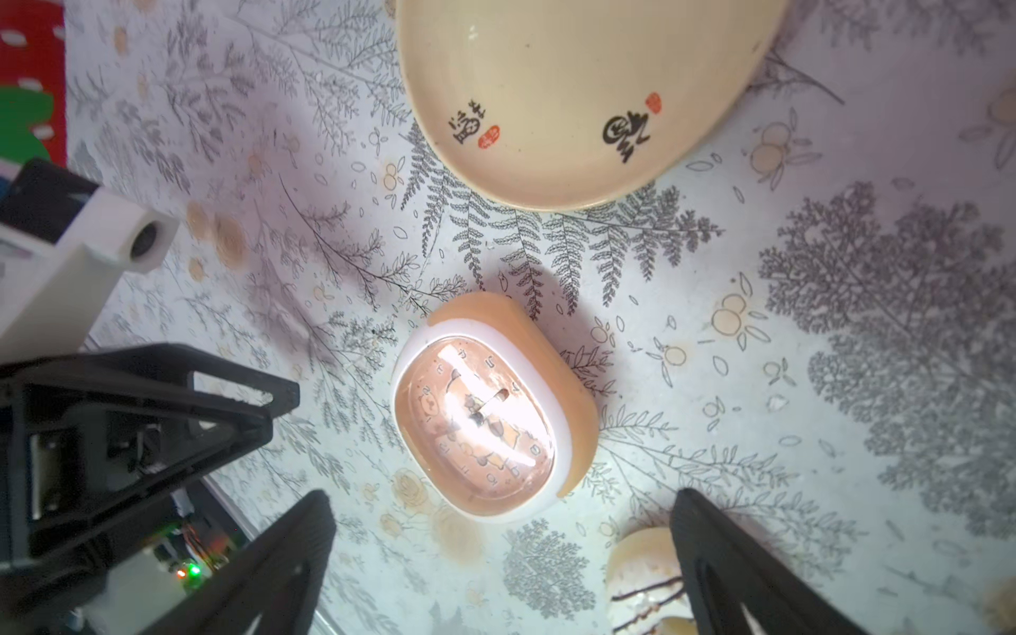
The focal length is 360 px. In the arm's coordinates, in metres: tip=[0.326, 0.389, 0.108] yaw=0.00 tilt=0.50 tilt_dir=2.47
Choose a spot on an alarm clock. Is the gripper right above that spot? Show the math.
Alarm clock: pixel (492, 404)
Spot straight below the gripper: (555, 426)
Offset right in the image ≈ -0.035 m
Offset up in the image ≈ -0.003 m
Image right, in the arm's axes = (cos(yaw), sin(yaw)) = (cos(0.00), sin(0.00)) = (1.000, 0.000)
Image up, in the arm's axes = (-sin(yaw), cos(yaw)) = (0.000, 1.000)
Move = offset right × image right + offset up × image up = -0.035 × (1.000, 0.000) + (-0.003) × (0.000, 1.000) = (-0.035, -0.003) m
Target = tip + move = (0.326, 0.389) + (-0.035, -0.003) = (0.291, 0.386) m
Length of the move = √((-0.035)² + (-0.003)²) = 0.035 m
Lined up (within 0.02 m)? 0.035 ≥ 0.02, so no
